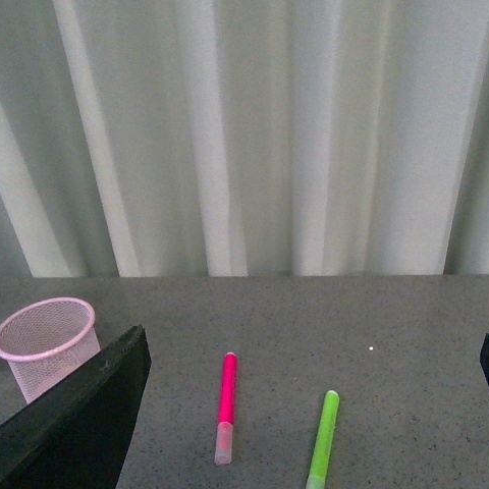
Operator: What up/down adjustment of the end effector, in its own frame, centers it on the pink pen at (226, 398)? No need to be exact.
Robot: 27cm down.
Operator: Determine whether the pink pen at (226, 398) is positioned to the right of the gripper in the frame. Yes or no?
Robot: No.
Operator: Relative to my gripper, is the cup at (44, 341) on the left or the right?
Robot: Left.
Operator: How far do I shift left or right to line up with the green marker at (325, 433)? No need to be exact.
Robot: 4cm right.
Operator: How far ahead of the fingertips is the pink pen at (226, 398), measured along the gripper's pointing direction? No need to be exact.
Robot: ~21cm.
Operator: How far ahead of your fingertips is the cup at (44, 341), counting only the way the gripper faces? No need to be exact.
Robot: ~24cm.
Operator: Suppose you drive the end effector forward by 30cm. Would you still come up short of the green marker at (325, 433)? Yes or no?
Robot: No.
